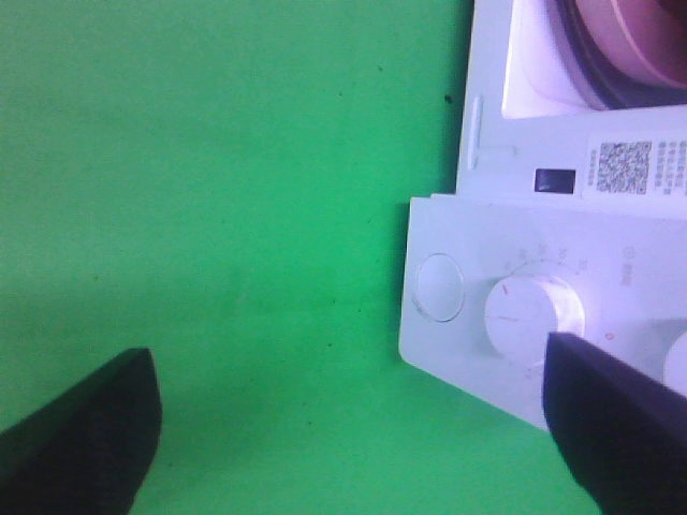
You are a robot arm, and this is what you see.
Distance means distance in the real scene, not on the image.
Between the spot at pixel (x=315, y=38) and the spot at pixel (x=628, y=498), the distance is 24.1 cm.
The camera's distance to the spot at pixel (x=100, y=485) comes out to 9.4 cm.
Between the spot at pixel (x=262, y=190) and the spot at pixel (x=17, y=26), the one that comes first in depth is the spot at pixel (x=17, y=26).
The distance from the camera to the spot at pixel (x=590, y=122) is 21.7 cm.
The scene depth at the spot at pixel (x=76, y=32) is 21.7 cm.
